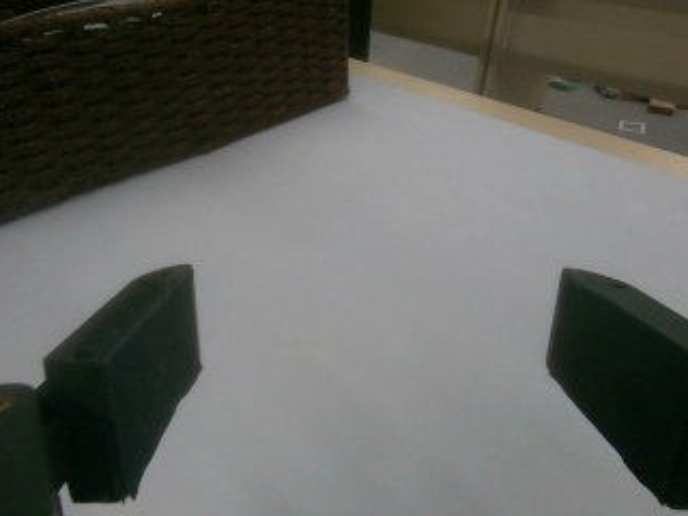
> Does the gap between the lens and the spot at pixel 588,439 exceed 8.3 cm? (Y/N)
Y
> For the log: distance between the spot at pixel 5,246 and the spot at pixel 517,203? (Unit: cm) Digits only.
35.9
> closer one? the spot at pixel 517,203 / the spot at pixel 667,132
spot at pixel 517,203
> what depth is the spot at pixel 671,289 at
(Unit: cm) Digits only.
27.6
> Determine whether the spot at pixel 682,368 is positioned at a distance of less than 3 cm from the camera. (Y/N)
N
